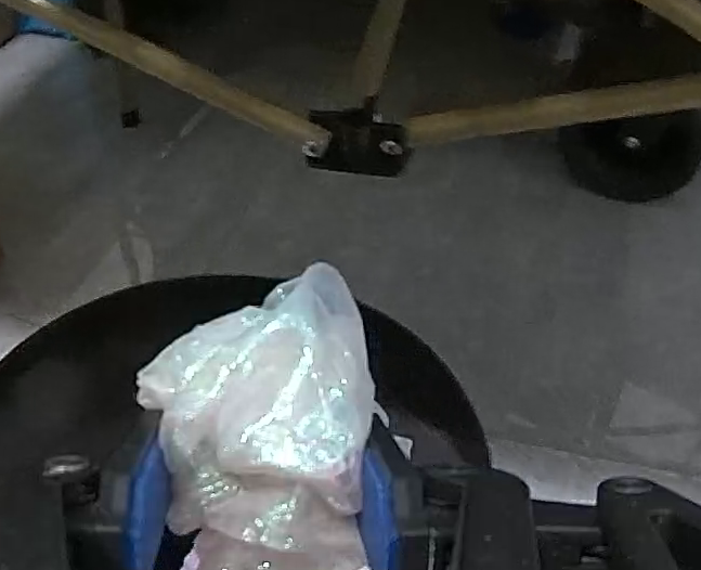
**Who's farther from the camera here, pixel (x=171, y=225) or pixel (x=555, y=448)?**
pixel (x=171, y=225)

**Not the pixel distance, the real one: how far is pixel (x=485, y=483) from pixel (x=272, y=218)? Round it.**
0.76 m

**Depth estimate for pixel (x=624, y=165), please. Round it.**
0.83 m

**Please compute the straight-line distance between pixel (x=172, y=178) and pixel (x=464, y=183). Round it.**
0.33 m

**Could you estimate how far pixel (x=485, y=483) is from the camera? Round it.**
0.10 m

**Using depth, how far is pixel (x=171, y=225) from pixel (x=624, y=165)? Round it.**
0.49 m

